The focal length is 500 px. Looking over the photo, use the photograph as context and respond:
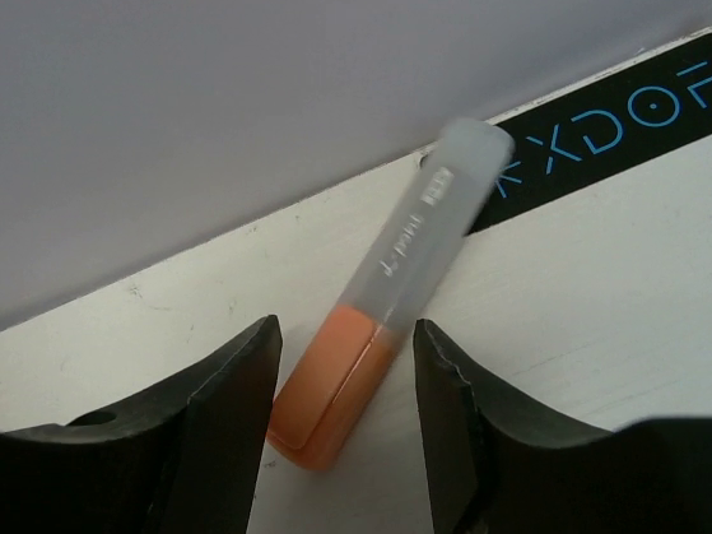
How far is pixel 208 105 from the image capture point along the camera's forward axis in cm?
13.7

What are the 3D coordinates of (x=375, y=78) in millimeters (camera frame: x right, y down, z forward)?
(6, -56, 149)

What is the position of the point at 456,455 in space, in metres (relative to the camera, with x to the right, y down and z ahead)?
(0.017, 0.033, 0.085)

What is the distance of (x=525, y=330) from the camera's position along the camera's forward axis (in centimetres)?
14.7

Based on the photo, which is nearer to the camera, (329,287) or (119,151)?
(119,151)

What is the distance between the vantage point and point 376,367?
5.77 inches

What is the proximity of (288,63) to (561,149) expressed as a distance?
9.2 cm

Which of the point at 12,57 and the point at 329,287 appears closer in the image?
the point at 12,57

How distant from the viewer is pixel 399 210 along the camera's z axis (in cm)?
16.6

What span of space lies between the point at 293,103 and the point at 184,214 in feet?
0.19

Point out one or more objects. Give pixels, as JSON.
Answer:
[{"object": "clear cap", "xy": [341, 390]}]

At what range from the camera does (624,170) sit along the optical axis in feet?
0.52

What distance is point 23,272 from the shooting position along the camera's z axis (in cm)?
17.4

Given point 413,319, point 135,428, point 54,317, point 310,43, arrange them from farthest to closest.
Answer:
point 54,317 > point 413,319 > point 310,43 > point 135,428

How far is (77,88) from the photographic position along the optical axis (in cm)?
12.0

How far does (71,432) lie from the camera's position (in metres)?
0.07

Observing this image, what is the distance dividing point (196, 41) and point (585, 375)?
0.440 ft
